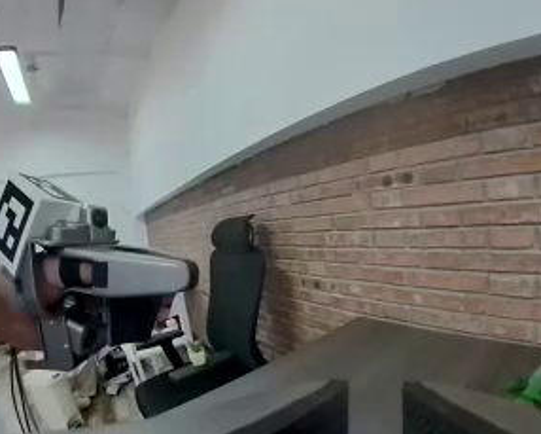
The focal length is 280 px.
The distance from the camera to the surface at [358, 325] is 83.5 cm.
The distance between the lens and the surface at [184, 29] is 208.4 cm.
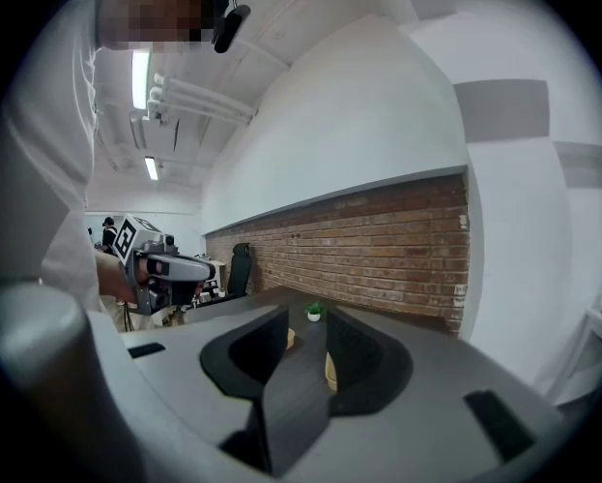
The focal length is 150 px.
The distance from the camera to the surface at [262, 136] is 133.4 cm.
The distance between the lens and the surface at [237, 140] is 194.6 cm.
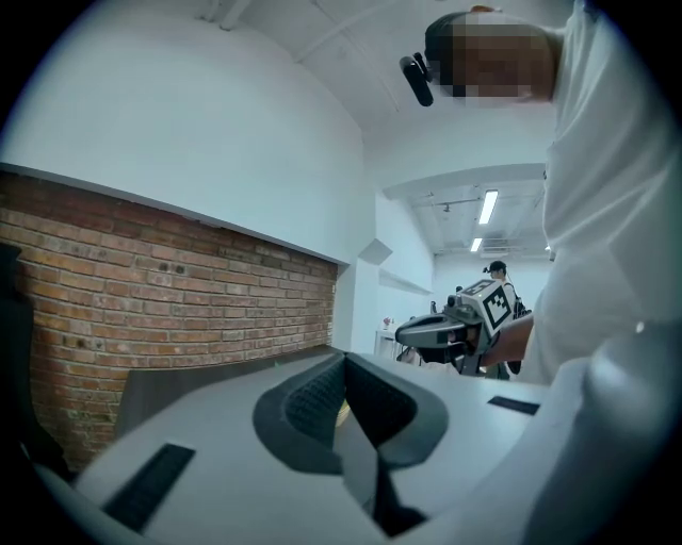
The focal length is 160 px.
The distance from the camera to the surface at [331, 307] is 131.9 cm.
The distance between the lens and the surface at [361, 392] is 8.6 cm.
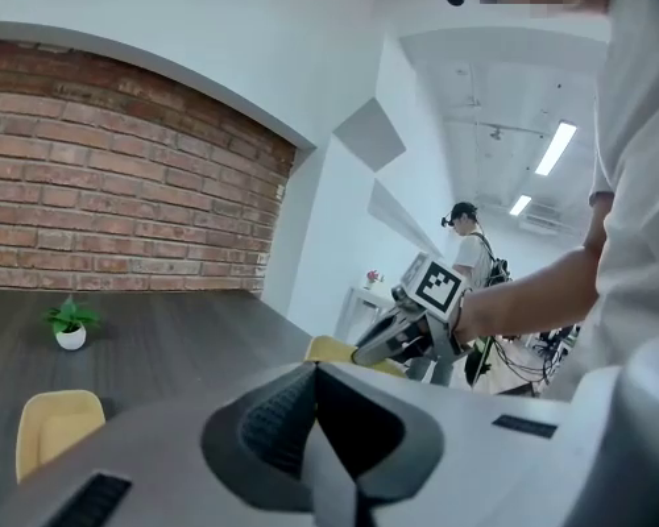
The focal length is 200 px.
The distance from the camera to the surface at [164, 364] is 28.6 cm.
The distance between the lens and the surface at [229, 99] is 46.9 cm.
